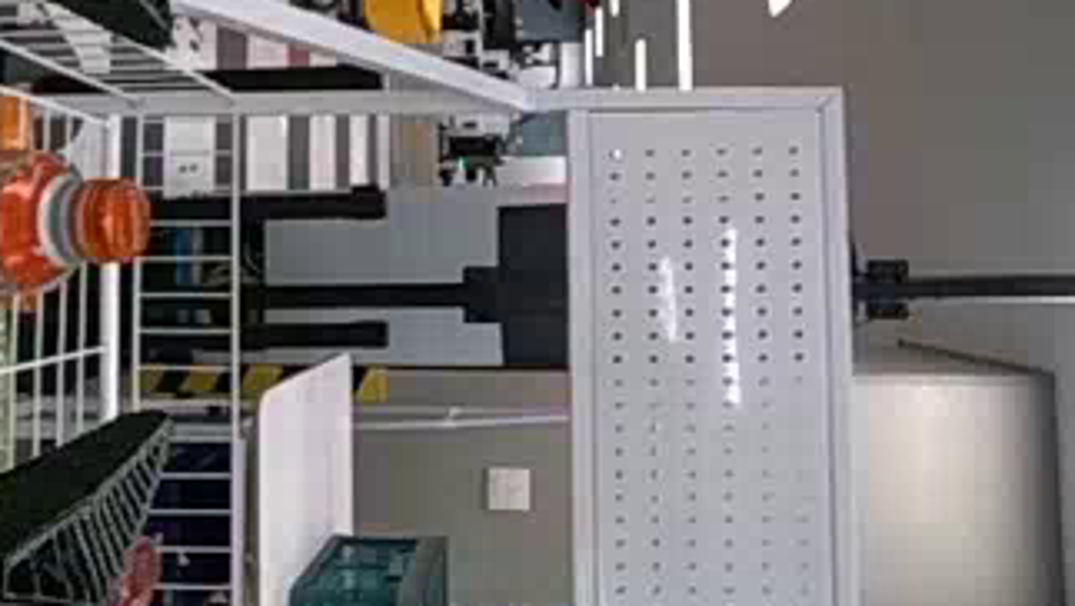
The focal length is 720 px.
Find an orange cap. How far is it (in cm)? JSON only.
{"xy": [111, 214], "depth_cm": 31.0}
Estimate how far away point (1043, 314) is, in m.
2.04
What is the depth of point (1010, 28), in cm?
220.7
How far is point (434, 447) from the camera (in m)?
2.17
